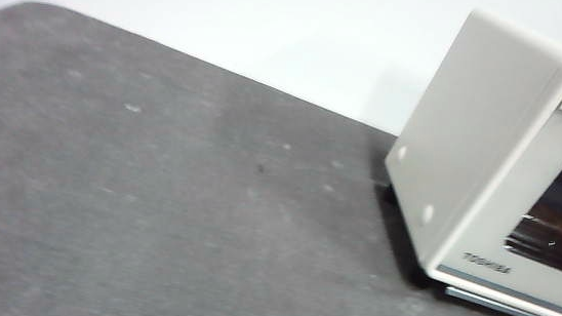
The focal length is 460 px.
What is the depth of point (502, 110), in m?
0.34
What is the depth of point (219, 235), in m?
0.36
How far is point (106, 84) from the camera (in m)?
0.50
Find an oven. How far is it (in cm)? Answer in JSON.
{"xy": [500, 162], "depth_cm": 32.1}
